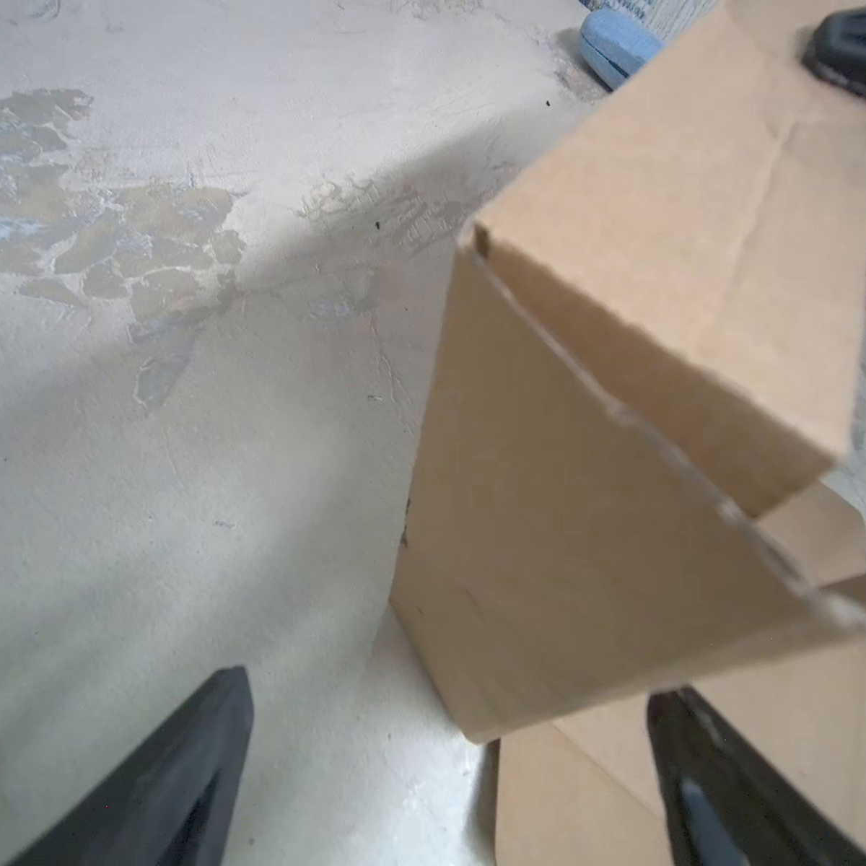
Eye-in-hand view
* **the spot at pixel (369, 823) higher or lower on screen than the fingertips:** Lower.
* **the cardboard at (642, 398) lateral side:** Right.
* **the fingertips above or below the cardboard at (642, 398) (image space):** Below.
